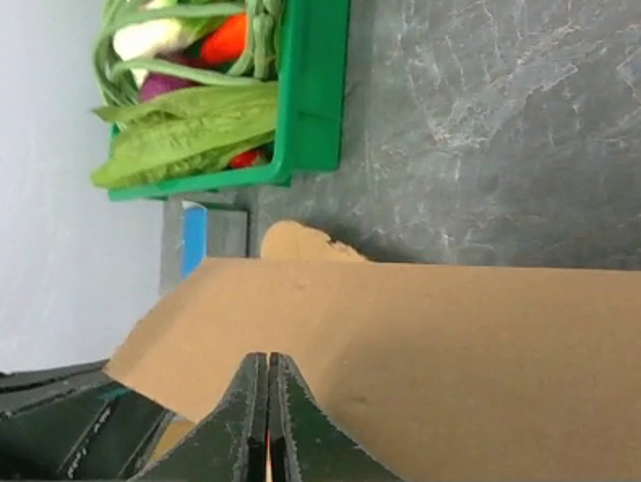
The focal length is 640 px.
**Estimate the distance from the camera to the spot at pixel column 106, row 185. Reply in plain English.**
I'd estimate 61.5 centimetres.

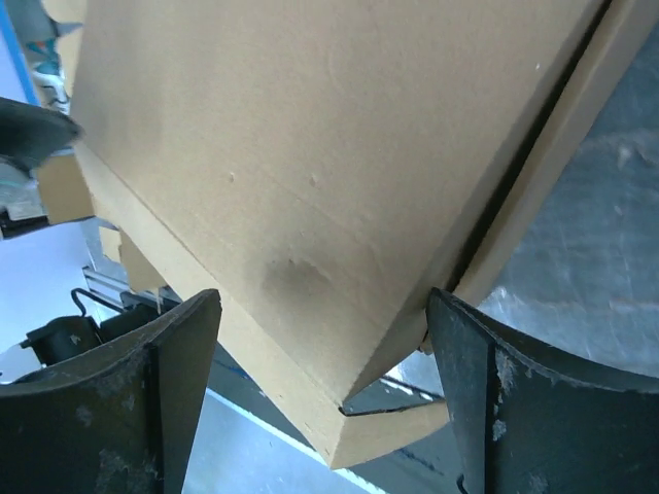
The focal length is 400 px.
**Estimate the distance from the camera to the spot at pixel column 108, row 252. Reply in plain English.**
I'd estimate 59.8 centimetres.

